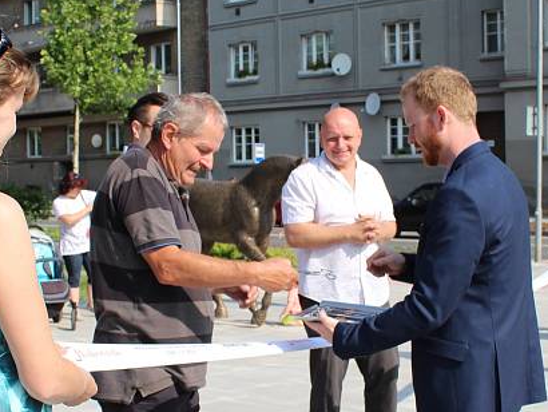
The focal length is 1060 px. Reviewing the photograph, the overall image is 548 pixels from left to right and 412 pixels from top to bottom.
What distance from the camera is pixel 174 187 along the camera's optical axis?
13.7 feet

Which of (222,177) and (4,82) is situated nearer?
(4,82)

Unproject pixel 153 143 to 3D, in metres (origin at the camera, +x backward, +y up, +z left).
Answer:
(-4.13, 0.24, 0.47)

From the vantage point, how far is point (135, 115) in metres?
5.44

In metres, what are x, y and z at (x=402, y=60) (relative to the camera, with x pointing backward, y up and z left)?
(-37.73, 5.18, -4.61)

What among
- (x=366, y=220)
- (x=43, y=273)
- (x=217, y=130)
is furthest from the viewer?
(x=43, y=273)

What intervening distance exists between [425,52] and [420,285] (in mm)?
34230

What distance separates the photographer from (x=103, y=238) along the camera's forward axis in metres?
3.99

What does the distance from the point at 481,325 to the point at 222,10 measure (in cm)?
4190

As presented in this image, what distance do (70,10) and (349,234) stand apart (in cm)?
3403

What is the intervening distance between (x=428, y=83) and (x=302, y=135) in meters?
37.6

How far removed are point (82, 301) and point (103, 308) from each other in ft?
39.5

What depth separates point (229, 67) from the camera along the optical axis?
1744 inches

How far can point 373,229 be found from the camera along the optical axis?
18.9 ft

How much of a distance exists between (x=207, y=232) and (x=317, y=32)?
93.0 ft

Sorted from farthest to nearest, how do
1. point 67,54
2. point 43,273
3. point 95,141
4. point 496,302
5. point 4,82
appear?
1. point 95,141
2. point 67,54
3. point 43,273
4. point 496,302
5. point 4,82

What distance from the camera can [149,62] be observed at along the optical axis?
48369 millimetres

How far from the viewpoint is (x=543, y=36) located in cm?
3302

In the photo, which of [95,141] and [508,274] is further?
[95,141]

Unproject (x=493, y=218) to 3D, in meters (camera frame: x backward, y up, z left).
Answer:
(-3.42, -0.04, -0.72)

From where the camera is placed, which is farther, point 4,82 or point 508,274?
point 508,274

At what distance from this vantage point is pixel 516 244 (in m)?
3.53

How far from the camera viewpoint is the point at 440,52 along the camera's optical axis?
36.4 metres
